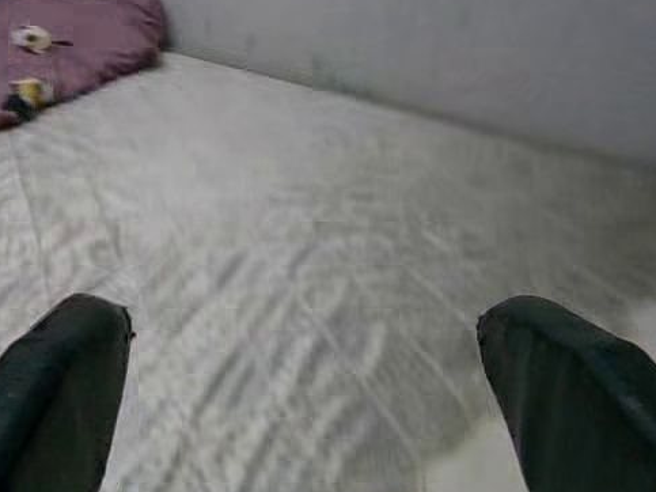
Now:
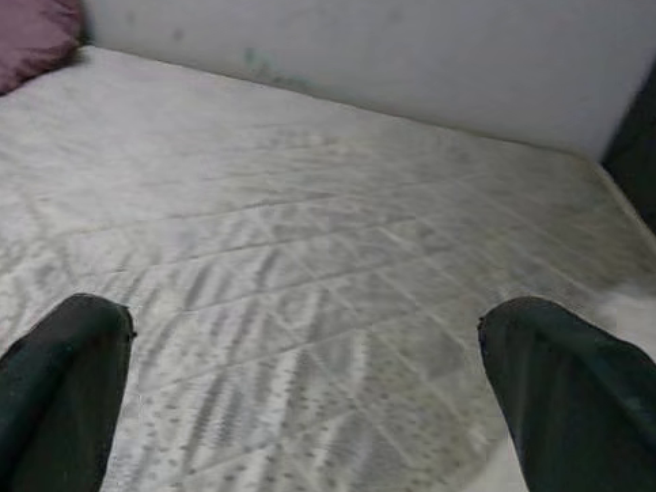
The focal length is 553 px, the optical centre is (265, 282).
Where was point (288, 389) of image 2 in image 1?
[300, 365]
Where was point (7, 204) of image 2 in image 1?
[74, 187]
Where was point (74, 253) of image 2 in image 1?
[124, 232]
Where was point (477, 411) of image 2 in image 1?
[485, 405]
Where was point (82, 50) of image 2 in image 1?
[161, 56]
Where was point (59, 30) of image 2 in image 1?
[141, 37]
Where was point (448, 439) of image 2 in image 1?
[450, 427]
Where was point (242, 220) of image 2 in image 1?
[284, 214]
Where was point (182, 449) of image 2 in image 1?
[193, 406]
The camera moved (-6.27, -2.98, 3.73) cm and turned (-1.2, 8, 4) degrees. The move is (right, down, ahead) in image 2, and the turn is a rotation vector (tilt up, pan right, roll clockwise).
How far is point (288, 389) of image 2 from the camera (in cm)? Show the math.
Same point in image 1: (300, 365)
Lens distortion: small
Without the rotation = (300, 365) rotated by (1.2, -8, -4) degrees = (228, 353)
Parallax in x = 228 - 288 = -60 px
Pixels from centre = 228 - 265 = -37 px
Depth = (focal length · move right - pixels from centre · move ahead) / parallax = (553 · (-6.27) - (-37) · 3.73) / (-60) = (-3467.31 - (-138.01)) / (-60) = -3329.3 / (-60) = 55.5 cm
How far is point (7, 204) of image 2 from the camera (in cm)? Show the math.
Same point in image 1: (74, 187)
Lens distortion: small
Without the rotation = (74, 187) rotated by (1.2, -8, -4) degrees = (-25, 186)
Parallax in x = -25 - 7 = -32 px
Pixels from centre = -25 - 265 = -290 px
Depth = (focal length · move right - pixels from centre · move ahead) / parallax = (553 · (-6.27) - (-290) · 3.73) / (-32) = (-3467.31 - (-1081.7)) / (-32) = -2385.61 / (-32) = 74.6 cm
